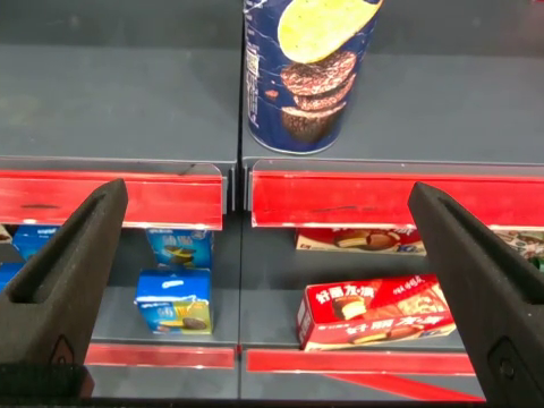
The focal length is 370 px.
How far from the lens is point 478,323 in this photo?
3.65 inches

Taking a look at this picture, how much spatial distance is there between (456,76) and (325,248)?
43.6 centimetres

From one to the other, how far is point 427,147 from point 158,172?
7.50 inches

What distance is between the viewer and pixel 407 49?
0.344 meters

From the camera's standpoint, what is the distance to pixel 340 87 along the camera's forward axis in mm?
226

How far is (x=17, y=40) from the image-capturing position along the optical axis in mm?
329

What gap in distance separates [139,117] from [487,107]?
0.269 metres

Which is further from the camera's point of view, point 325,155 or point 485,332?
point 325,155

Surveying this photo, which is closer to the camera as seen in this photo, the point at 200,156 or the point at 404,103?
the point at 200,156

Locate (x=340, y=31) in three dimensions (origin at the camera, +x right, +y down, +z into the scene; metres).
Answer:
(0.035, -0.091, 0.196)

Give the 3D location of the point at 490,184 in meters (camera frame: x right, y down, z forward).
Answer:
(0.149, -0.014, 0.264)

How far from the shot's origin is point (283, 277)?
67.5 centimetres

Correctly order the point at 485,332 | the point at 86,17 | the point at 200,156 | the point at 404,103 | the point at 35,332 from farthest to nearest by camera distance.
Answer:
the point at 86,17 > the point at 404,103 > the point at 200,156 > the point at 485,332 > the point at 35,332

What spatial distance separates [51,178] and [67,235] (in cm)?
18.3

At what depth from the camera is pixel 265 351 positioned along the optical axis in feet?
1.992

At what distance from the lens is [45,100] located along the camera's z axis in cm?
27.9

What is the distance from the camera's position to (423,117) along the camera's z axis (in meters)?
0.290
